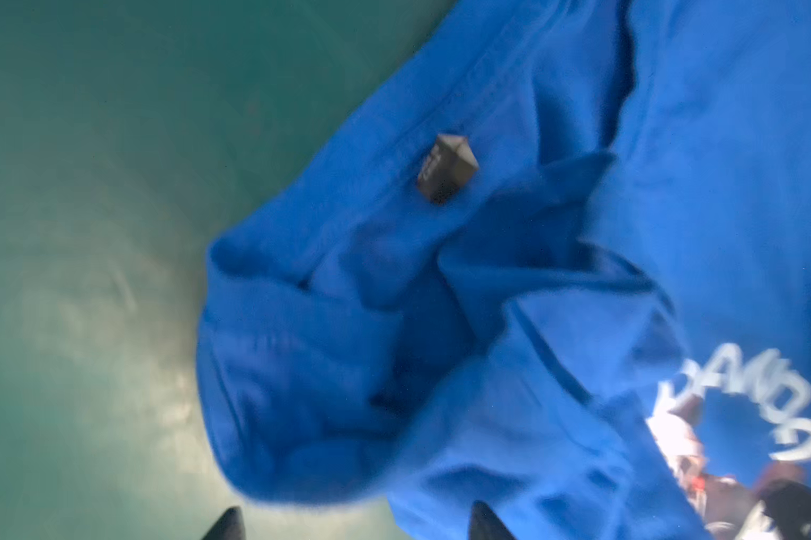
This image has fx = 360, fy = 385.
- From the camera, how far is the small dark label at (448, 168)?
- 106 mm
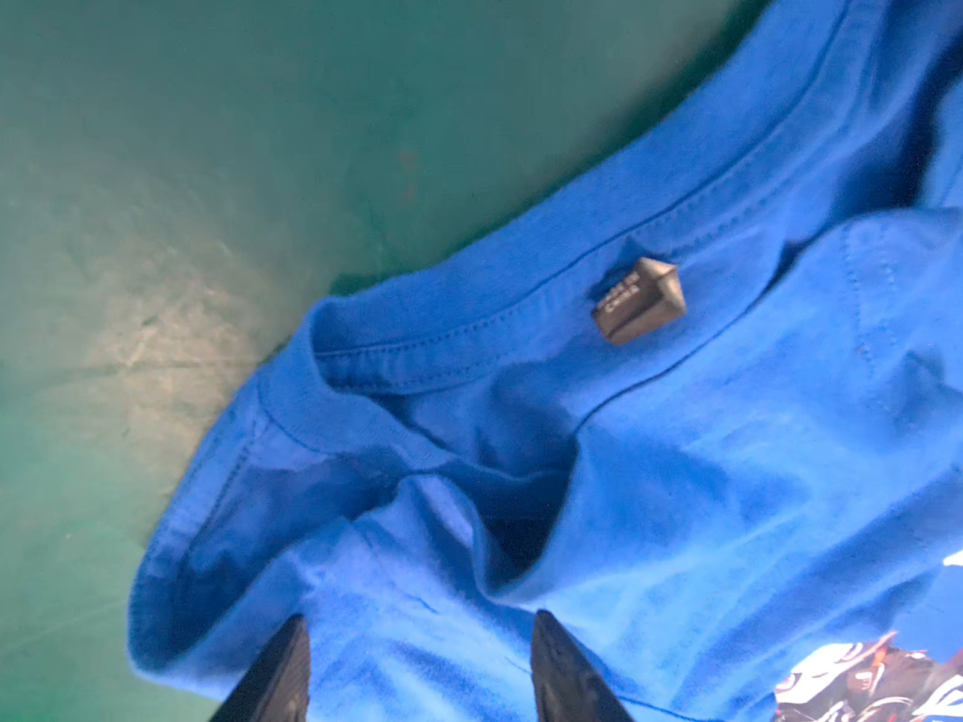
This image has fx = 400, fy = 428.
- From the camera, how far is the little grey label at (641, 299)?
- 96 mm
